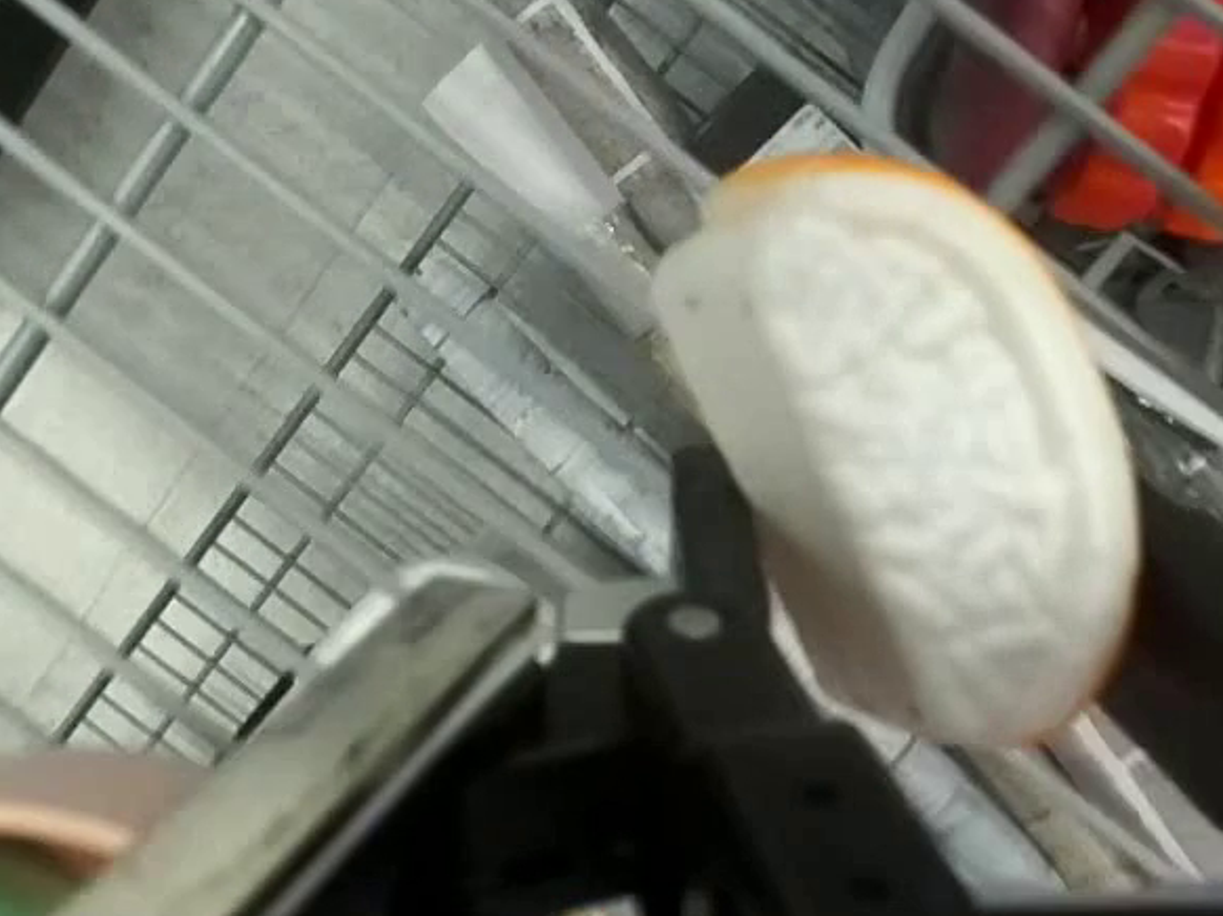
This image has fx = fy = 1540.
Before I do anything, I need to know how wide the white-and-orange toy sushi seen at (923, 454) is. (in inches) 1.4 inches
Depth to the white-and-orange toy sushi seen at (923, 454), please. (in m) 0.146 metres
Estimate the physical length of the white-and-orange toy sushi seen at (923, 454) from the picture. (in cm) 6.2 centimetres
